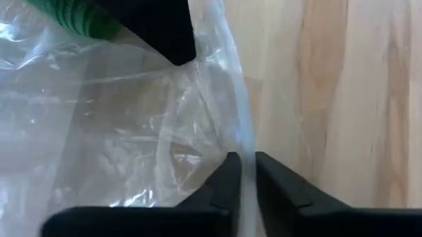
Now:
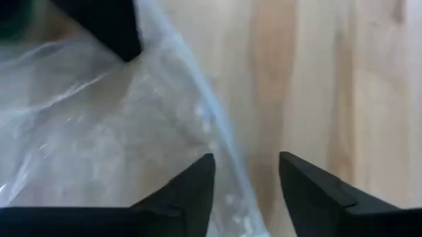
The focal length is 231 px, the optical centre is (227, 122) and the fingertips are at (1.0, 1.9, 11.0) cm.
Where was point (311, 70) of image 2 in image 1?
[359, 79]
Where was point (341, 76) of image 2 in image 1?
[393, 86]
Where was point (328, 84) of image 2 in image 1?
[378, 94]
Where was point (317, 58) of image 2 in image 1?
[367, 67]
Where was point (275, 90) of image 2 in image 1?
[320, 97]
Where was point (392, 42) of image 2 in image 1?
out of view
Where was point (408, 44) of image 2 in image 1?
out of view
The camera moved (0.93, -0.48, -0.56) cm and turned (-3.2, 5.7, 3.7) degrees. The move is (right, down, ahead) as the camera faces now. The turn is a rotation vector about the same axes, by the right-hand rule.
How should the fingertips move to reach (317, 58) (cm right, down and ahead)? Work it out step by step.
In image 1: (367, 67)
Lens distortion: small
Corrected for the turn = (367, 67) rotated by (3.2, -5.7, -3.7) degrees = (335, 49)
Disparity in x = 335 − 317 = 18 px
Pixels from centre = 335 − 227 = 108 px
Depth = (focal length × move right − pixels from centre × move ahead) ÷ disparity = (231 × 0.93 − 108 × (-0.56)) ÷ 18 = (214.83 − (-60.48)) ÷ 18 = 275.31 ÷ 18 = 15.3 cm
Right of the camera = (x − centre x) × depth ÷ focal length = (317 − 227) × 15.3 ÷ 231 = 6.0 cm
Down from the camera = (y − centre y) × depth ÷ focal length = (58 − 122) × 15.3 ÷ 231 = -4.2 cm
From the fingertips = (right, down, depth) − fingertips = (6.0, -4.2, 15.3) − (1.0, 1.9, 11.0) = (5.0, -6.1, 4.3) cm
Would the fingertips close on that exact spot? no
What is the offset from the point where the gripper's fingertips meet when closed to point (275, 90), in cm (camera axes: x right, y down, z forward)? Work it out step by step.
In image 1: (320, 97)
Lens distortion: small
Corrected for the turn = (320, 97) rotated by (3.2, -5.7, -3.7) degrees = (293, 80)
Disparity in x = 293 − 275 = 18 px
Pixels from centre = 293 − 227 = 66 px
Depth = (focal length × move right − pixels from centre × move ahead) ÷ disparity = (231 × 0.93 − 66 × (-0.56)) ÷ 18 = (214.83 − (-36.96)) ÷ 18 = 251.79 ÷ 18 = 14.0 cm
Right of the camera = (x − centre x) × depth ÷ focal length = (275 − 227) × 14.0 ÷ 231 = 2.9 cm
Down from the camera = (y − centre y) × depth ÷ focal length = (90 − 122) × 14.0 ÷ 231 = -1.9 cm
From the fingertips = (right, down, depth) − fingertips = (2.9, -1.9, 14.0) − (1.0, 1.9, 11.0) = (1.9, -3.8, 3.0) cm
Would the fingertips close on that exact spot? no
